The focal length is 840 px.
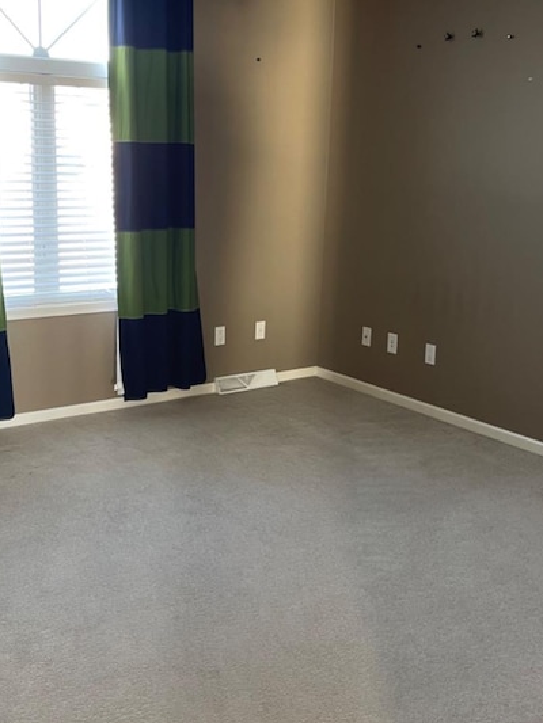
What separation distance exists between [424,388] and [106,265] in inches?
77.1

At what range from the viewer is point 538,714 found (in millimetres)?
2346

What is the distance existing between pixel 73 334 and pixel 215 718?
273 cm

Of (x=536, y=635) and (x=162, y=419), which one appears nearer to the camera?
(x=536, y=635)

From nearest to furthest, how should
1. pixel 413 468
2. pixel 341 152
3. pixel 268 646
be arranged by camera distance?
pixel 268 646 → pixel 413 468 → pixel 341 152

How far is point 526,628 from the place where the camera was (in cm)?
276

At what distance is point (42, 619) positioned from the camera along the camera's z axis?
2677 millimetres

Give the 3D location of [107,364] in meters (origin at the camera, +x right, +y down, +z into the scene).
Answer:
(-0.93, 0.01, 4.73)

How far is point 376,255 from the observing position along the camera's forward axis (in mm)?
5136

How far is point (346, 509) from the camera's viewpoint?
3600mm

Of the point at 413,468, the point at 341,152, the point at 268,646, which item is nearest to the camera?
the point at 268,646

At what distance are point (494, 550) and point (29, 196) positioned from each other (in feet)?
9.24

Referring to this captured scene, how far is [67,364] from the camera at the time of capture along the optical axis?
4585 mm

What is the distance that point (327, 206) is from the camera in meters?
5.44

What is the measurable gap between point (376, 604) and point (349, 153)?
3171 mm

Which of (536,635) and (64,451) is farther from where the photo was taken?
(64,451)

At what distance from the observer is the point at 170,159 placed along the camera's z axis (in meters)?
4.59

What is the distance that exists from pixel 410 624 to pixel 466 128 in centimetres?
278

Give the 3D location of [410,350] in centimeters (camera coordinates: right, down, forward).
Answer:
(82, -7, 500)

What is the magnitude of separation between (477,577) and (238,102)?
3074 millimetres

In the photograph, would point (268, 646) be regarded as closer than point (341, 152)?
Yes

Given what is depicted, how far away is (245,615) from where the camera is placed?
2.76 metres

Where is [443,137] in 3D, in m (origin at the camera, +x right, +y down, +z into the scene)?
(0.94, -1.23, 4.62)
